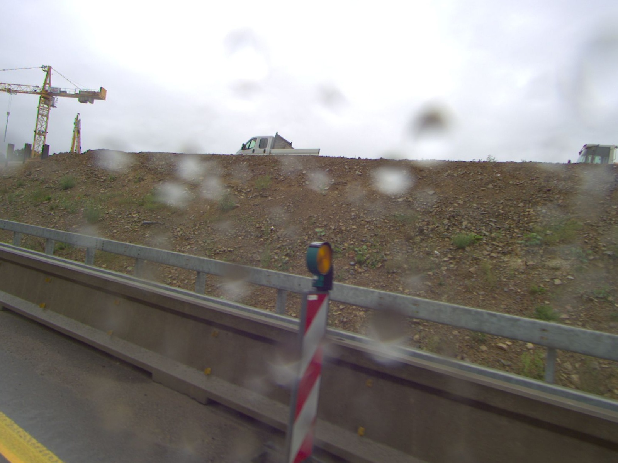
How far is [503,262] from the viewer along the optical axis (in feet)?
27.3

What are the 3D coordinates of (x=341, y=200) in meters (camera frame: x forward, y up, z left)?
(12.33, 0.96, -1.05)

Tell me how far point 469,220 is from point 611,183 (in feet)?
14.1

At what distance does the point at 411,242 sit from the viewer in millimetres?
9617

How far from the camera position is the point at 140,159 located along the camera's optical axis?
21.2 metres

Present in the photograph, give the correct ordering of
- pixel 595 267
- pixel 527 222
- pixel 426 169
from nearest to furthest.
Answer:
pixel 595 267 → pixel 527 222 → pixel 426 169

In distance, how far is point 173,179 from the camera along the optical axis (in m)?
16.9

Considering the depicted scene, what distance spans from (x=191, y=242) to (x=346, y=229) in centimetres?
449

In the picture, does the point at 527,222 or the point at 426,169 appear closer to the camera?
the point at 527,222

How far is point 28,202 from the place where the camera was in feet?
56.5

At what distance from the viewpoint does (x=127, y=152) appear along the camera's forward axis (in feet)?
79.3

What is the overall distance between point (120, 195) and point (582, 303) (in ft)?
52.8

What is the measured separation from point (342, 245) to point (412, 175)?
15.5 ft

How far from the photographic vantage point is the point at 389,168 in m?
14.3

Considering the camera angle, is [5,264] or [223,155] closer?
[5,264]

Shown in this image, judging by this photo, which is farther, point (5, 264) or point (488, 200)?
point (488, 200)

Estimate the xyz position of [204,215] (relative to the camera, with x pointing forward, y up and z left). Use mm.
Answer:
(13035, 515, 3564)

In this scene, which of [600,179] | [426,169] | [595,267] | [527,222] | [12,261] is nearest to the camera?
[12,261]

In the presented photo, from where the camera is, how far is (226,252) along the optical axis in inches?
398

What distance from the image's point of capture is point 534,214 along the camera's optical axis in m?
9.84

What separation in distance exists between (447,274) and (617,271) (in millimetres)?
3241

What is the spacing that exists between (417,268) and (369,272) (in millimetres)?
1072

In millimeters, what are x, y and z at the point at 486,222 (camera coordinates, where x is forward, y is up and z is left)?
(10036, 213, -4662)
